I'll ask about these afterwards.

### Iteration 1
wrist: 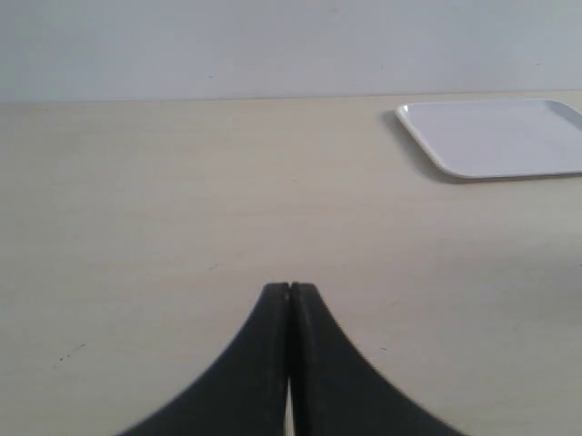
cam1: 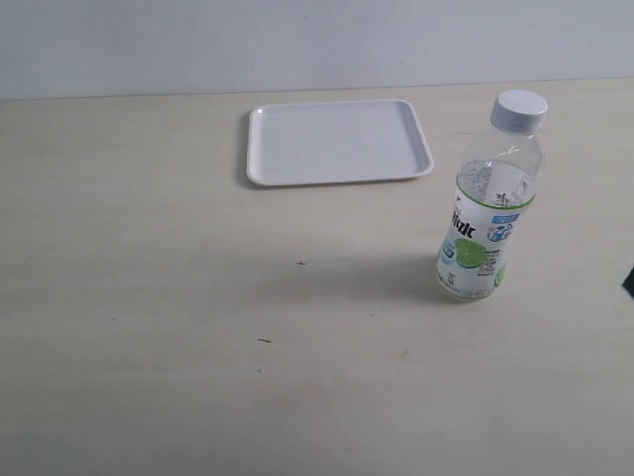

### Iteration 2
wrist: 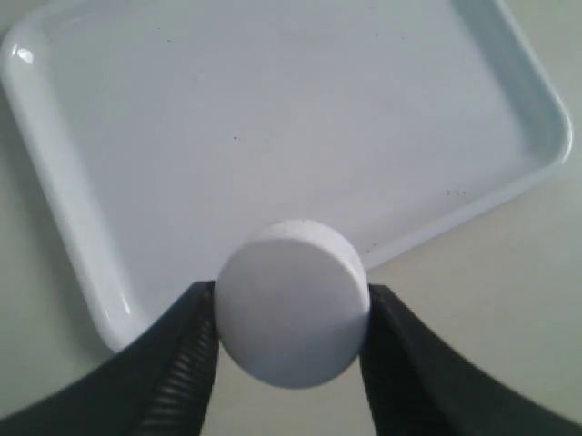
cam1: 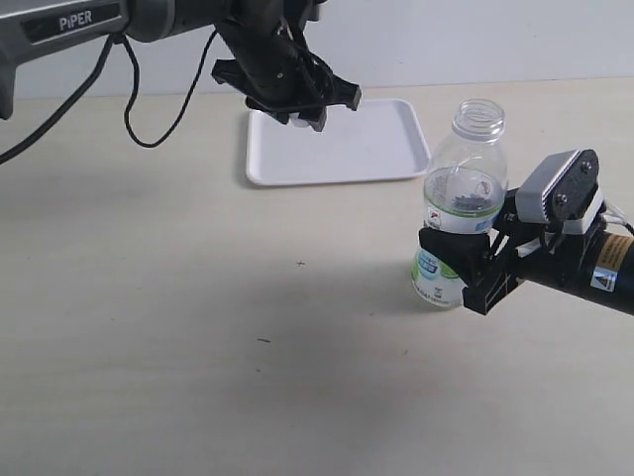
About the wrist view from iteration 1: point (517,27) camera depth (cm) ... 53
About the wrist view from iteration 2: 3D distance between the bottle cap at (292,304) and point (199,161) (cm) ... 14
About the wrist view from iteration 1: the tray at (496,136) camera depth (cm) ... 48
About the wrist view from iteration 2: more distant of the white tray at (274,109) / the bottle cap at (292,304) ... white tray
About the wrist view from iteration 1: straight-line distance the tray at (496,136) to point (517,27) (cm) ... 15
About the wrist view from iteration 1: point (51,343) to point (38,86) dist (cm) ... 34
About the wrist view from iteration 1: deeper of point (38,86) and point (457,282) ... point (38,86)
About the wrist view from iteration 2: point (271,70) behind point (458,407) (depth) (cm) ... 17
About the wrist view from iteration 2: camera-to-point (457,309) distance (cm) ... 22
